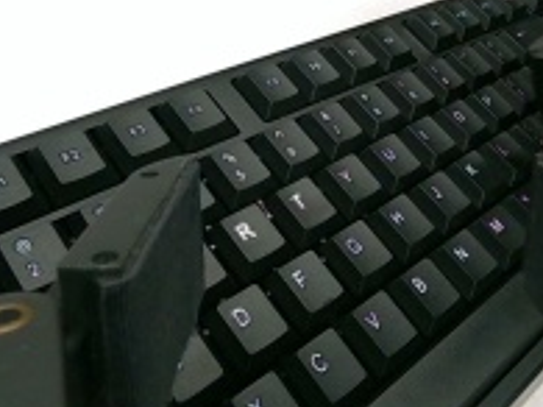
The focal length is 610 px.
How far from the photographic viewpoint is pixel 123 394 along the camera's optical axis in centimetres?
7.4

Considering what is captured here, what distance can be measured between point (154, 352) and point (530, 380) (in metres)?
0.121

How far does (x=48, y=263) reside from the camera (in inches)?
5.54

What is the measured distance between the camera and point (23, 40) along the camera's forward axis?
20.7 cm

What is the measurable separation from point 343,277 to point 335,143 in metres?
0.043

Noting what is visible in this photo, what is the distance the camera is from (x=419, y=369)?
151 millimetres

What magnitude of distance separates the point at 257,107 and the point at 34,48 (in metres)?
0.081

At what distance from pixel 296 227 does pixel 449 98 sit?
0.295 ft

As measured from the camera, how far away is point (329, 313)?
156 mm

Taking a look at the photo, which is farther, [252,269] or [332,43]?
[332,43]

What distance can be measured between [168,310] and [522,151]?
16.0 centimetres

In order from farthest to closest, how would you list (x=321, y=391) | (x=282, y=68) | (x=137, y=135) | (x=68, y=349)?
(x=282, y=68)
(x=137, y=135)
(x=321, y=391)
(x=68, y=349)

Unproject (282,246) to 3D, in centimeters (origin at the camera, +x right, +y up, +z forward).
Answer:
(0.3, -1.1, 16.0)

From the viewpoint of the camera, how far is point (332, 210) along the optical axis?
16.9 cm

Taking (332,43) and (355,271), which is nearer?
(355,271)

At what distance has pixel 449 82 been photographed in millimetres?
217

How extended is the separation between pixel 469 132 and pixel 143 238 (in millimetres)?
153

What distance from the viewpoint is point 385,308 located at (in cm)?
15.7

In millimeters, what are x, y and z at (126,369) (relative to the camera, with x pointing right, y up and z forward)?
(-17, -19, 73)

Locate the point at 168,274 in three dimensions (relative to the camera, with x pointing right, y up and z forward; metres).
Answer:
(-0.014, -0.010, 0.087)

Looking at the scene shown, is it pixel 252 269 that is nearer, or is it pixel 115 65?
pixel 252 269

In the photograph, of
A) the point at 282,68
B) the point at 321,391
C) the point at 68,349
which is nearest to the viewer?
the point at 68,349

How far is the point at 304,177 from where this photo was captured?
180mm
